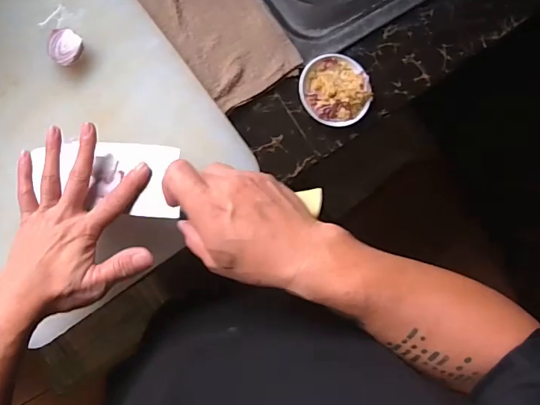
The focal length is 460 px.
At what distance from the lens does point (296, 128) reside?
0.529m

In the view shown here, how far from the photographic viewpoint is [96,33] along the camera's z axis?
45.5 centimetres

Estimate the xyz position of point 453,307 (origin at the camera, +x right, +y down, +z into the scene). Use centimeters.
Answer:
(14.0, 7.9, 32.3)

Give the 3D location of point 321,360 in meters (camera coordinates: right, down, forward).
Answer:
(0.040, 0.119, 0.331)

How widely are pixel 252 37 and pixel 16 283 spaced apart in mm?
365

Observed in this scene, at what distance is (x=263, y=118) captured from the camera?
518 millimetres

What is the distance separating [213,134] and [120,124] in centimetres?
10.0

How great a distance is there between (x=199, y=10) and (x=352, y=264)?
343 millimetres

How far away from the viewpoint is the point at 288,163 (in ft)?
1.722

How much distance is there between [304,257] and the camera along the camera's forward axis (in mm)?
333

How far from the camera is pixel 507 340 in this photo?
0.307 m

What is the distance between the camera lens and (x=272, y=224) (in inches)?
13.27

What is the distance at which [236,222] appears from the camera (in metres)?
0.333

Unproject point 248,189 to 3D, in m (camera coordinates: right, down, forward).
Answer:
(-0.016, -0.010, 0.346)

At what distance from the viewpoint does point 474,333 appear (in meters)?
0.316
